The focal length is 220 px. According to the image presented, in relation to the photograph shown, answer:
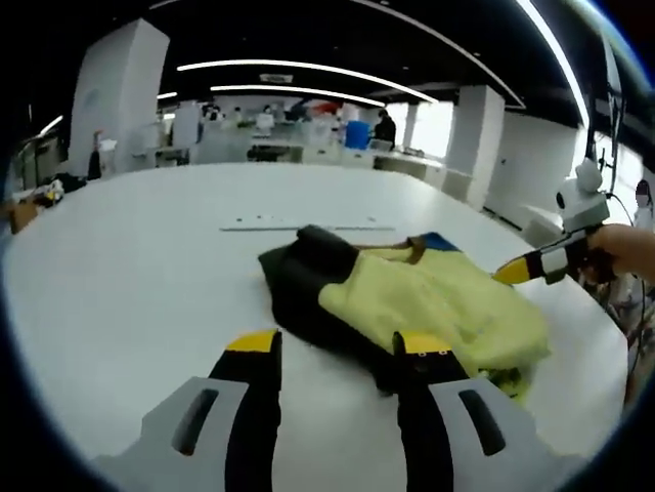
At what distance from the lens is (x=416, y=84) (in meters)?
4.240

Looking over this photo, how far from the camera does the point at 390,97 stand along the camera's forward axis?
18.667ft

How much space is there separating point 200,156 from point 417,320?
1.864 metres

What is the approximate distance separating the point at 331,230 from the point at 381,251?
9.0cm

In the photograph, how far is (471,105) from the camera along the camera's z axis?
9.953ft

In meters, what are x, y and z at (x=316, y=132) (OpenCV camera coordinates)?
(-0.192, -1.091, 2.009)

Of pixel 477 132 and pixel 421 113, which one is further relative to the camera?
pixel 421 113

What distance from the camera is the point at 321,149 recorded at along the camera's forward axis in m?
2.056

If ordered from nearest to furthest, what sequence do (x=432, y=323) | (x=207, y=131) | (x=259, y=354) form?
(x=259, y=354) < (x=432, y=323) < (x=207, y=131)

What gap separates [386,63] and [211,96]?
4.989 metres

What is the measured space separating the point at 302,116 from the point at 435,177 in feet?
14.902

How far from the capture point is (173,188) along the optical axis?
0.441m

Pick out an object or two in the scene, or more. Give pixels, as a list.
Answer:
- white table (134,276)

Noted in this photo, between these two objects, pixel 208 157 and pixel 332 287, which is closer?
pixel 332 287

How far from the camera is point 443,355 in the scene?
80 millimetres

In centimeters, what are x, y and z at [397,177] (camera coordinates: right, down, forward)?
(26.1, -26.5, 86.8)

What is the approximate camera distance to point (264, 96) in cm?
518.2

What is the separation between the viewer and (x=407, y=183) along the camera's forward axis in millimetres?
794
